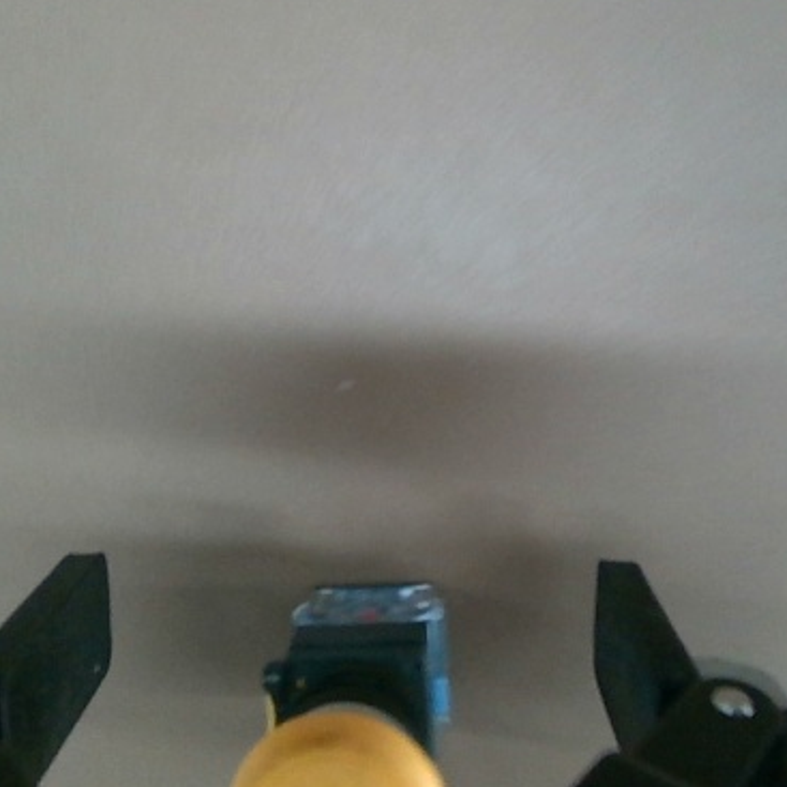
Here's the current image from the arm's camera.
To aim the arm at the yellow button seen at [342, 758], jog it 2 millimetres to the left and 23 millimetres down.
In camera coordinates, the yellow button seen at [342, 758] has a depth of 147 millimetres.
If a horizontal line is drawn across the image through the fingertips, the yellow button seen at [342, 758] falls below it.
